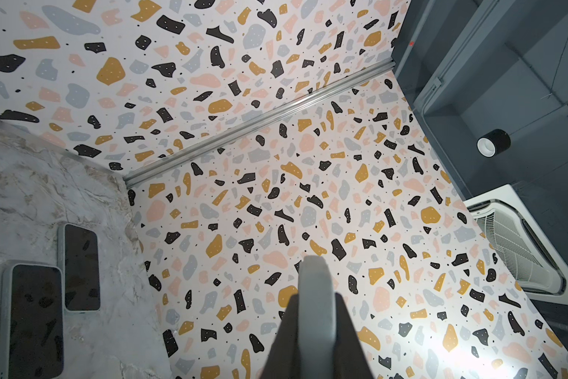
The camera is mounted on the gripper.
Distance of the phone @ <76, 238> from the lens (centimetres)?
46.2
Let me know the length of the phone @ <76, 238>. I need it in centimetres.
14.6
